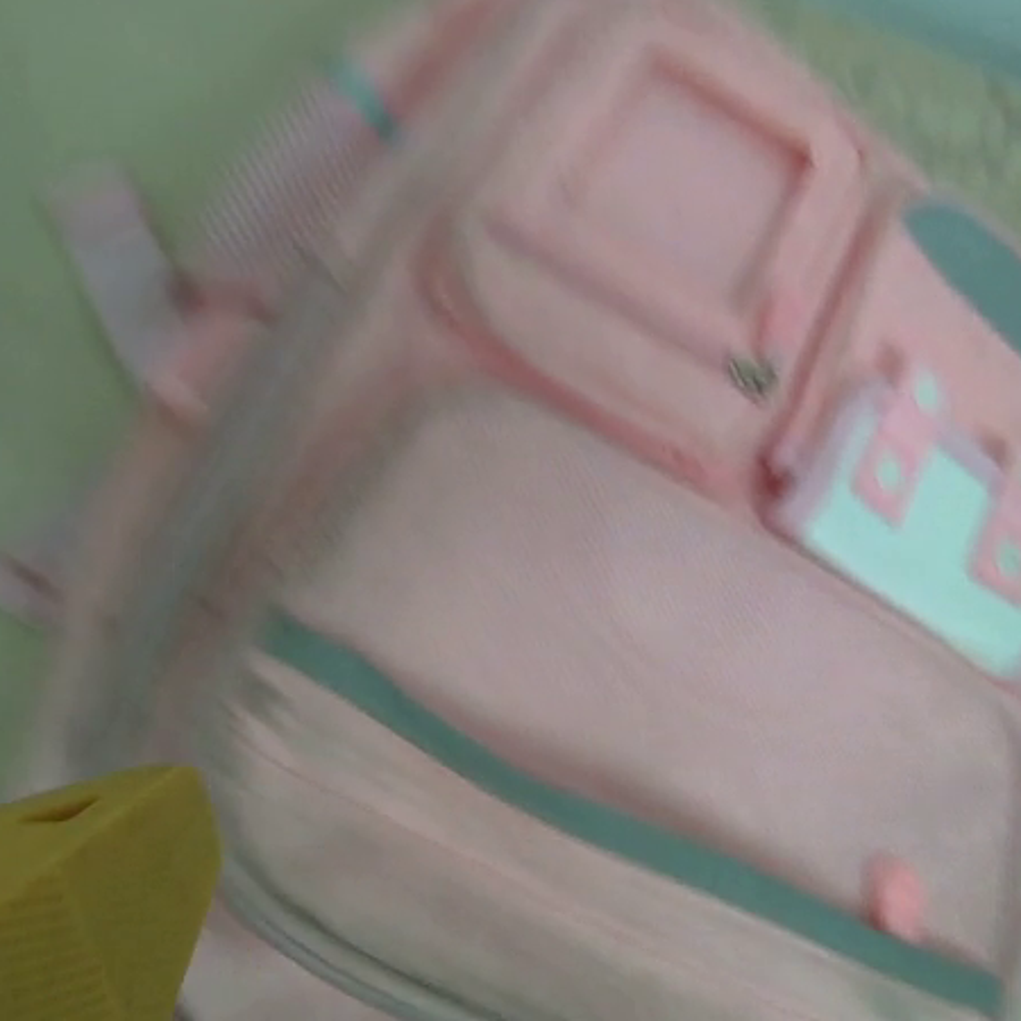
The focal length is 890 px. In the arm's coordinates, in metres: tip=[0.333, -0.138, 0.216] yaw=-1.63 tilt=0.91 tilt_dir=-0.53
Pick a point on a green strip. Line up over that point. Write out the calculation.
Green strip: pixel (336, 668)
Spot straight below the gripper: (357, 777)
Error right in the picture ≈ -0.006 m
Error up in the picture ≈ 0.025 m
Picture right, in the arm's axes = (cos(yaw), sin(yaw)) = (cos(-1.63), sin(-1.63)) = (-0.059, -0.998)
Picture up, in the arm's axes = (-sin(yaw), cos(yaw)) = (0.998, -0.059)
Move = error right × picture right + error up × picture up = -0.006 × (-0.059, -0.998) + 0.025 × (0.998, -0.059) = (0.025, 0.005) m
Goal = tip + move = (0.333, -0.138) + (0.025, 0.005) = (0.358, -0.133) m
Distance to move = √(0.025² + 0.005²) = 0.025 m
Lined up before moving (within 0.02 m)? 0.025 ≥ 0.02, so no
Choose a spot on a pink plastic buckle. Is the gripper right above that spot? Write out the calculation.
Pink plastic buckle: pixel (906, 436)
Spot straight below the gripper: (357, 777)
Error right in the picture ≈ 0.168 m
Error up in the picture ≈ 0.109 m
Picture right, in the arm's axes = (cos(yaw), sin(yaw)) = (cos(-1.63), sin(-1.63)) = (-0.059, -0.998)
Picture up, in the arm's axes = (-sin(yaw), cos(yaw)) = (0.998, -0.059)
Move = error right × picture right + error up × picture up = 0.168 × (-0.059, -0.998) + 0.109 × (0.998, -0.059) = (0.099, -0.174) m
Goal = tip + move = (0.333, -0.138) + (0.099, -0.174) = (0.432, -0.312) m
Distance to move = √(0.099² + (-0.174)²) = 0.200 m
Lined up (within 0.02 m)? 0.200 ≥ 0.02, so no
